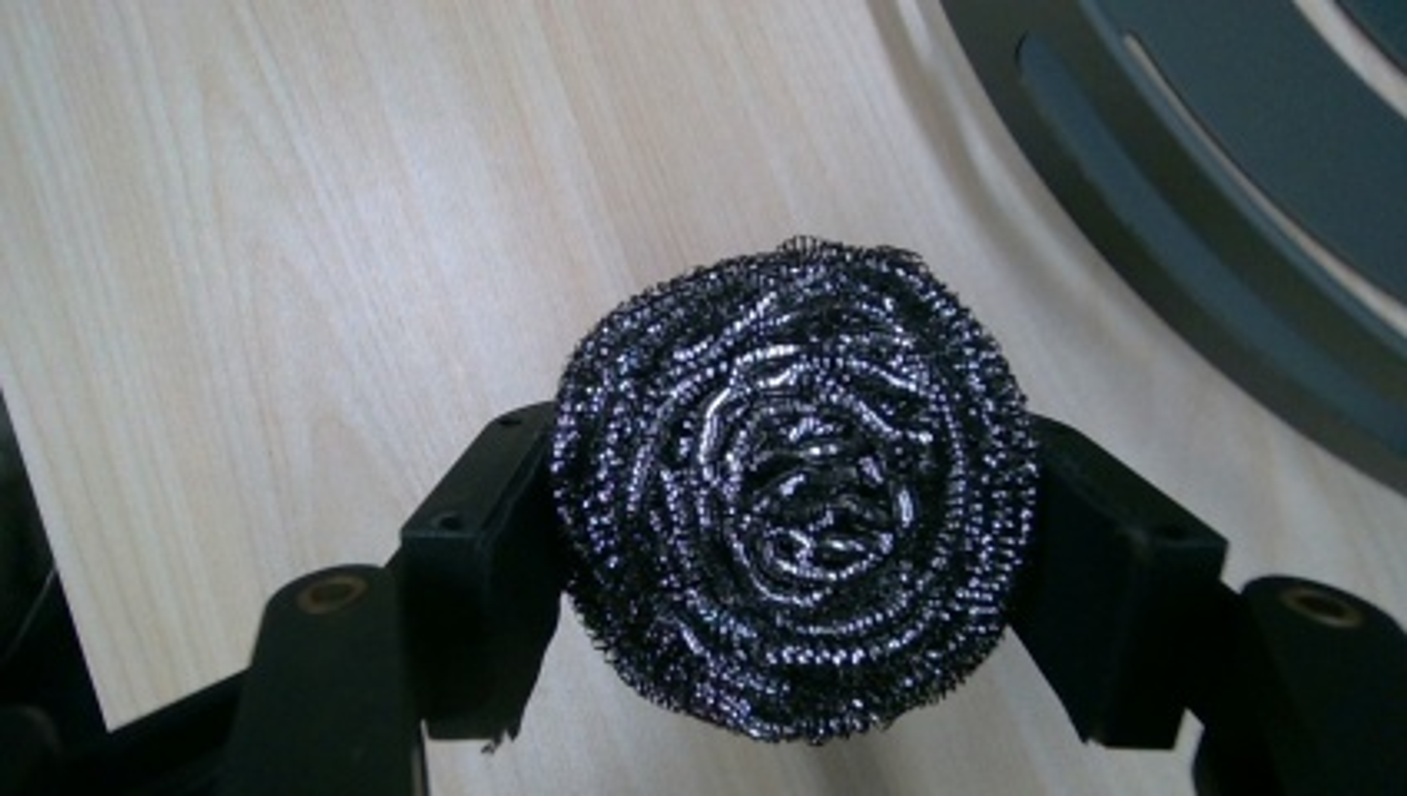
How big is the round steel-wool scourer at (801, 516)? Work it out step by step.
Actual size ~ 4.5 cm
Edge pixels: (738, 261), (855, 731)
Size in the image = sqrt((855 - 738)**2 + (731 - 261)**2) = 484 px
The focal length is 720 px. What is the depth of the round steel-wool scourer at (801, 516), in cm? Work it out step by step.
Depth = focal length * actual size / size in the image = 720 * 4.5 / 484 = 6.7 cm
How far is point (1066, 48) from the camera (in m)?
0.132
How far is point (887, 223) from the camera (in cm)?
15.9
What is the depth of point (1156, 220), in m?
0.139
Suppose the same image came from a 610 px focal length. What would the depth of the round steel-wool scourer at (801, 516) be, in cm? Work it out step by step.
Depth = focal length * actual size / size in the image = 610 * 4.5 / 484 = 5.7 cm
